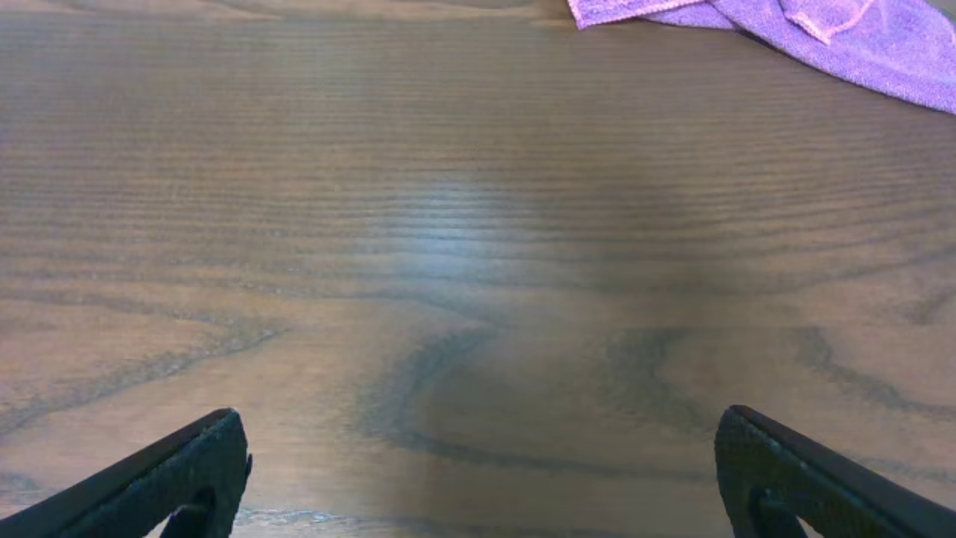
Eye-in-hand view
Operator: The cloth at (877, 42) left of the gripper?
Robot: no
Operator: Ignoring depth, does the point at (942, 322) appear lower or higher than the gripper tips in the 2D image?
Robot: higher
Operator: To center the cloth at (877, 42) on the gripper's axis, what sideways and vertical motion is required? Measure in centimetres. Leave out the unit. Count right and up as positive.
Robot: [22.2, 7.4]
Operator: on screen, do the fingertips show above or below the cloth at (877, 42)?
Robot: below
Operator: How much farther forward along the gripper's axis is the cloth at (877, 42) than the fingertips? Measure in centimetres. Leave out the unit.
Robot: 22.3
